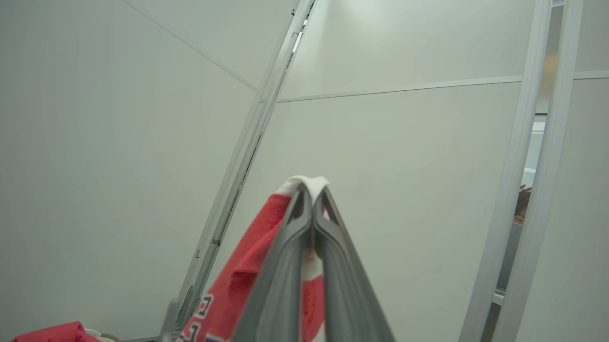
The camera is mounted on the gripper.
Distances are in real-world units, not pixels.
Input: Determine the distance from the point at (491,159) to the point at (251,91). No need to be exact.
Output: 36 inches
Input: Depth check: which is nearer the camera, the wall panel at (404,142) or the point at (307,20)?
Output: the wall panel at (404,142)
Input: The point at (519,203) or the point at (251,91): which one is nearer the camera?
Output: the point at (519,203)
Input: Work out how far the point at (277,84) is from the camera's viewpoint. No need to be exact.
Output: 43 inches
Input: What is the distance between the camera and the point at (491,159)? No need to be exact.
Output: 21 inches
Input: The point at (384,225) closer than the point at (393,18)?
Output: yes
